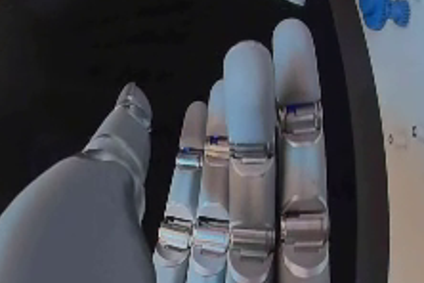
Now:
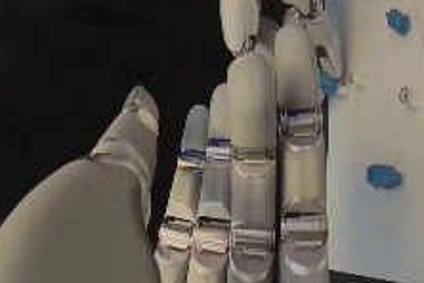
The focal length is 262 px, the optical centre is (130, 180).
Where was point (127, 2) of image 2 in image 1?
[153, 60]
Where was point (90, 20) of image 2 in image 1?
[118, 82]
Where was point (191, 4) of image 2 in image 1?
[219, 53]
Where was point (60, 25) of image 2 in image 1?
[87, 91]
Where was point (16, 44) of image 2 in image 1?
[45, 114]
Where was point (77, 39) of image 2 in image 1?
[106, 104]
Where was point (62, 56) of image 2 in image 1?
[92, 123]
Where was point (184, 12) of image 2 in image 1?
[212, 62]
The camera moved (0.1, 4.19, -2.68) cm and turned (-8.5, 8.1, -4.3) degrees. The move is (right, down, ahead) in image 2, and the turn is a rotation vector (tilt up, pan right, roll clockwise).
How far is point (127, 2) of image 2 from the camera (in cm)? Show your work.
Same point in image 1: (153, 60)
Lens distortion: too large to triangulate
Depth ≈ 75.9 cm
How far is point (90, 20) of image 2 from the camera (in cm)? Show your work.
Same point in image 1: (118, 82)
Lens distortion: too large to triangulate
Depth ≈ 77.4 cm
